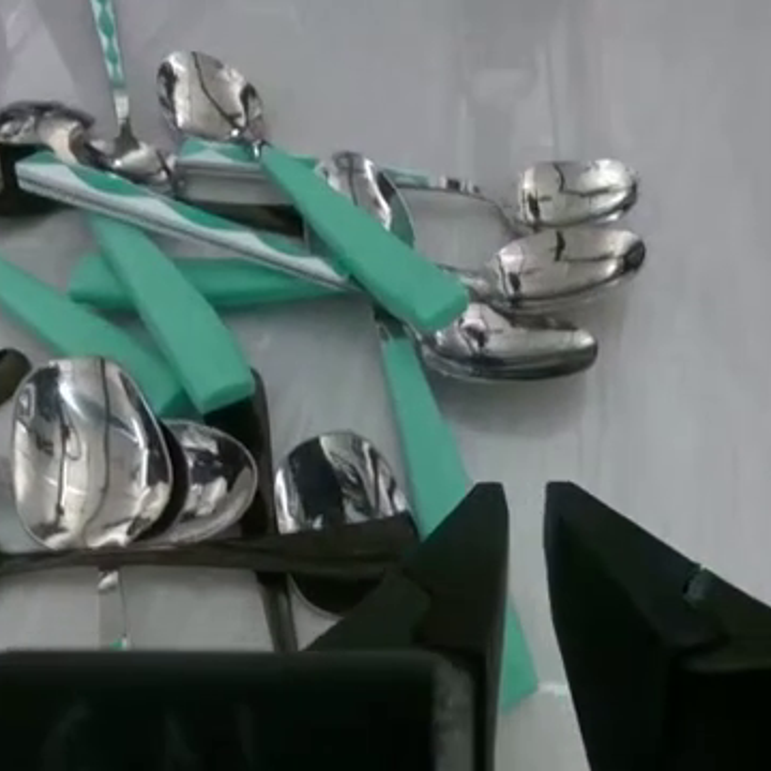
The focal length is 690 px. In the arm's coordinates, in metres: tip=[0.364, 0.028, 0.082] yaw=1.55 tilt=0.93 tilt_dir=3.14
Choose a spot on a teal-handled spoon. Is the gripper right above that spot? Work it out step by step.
Teal-handled spoon: at (420, 437)
Where the gripper would land: (501, 640)
Offset right in the picture ~ -0.023 m
Offset up in the picture ~ 0.056 m
Picture right, in the arm's axes = (cos(yaw), sin(yaw)) = (cos(1.55), sin(1.55)) = (0.021, 1.000)
Picture up, in the arm's axes = (-sin(yaw), cos(yaw)) = (-1.000, 0.021)
Move = offset right * picture right + offset up * picture up = -0.023 * (0.021, 1.000) + 0.056 * (-1.000, 0.021) = (-0.056, -0.022) m
New position = tip + move = (0.364, 0.028) + (-0.056, -0.022) = (0.308, 0.006) m
Length of the move = sqrt((-0.056)**2 + (-0.022)**2) = 0.060 m
Lined up (within 0.02 m)? 0.060 >= 0.02, so no
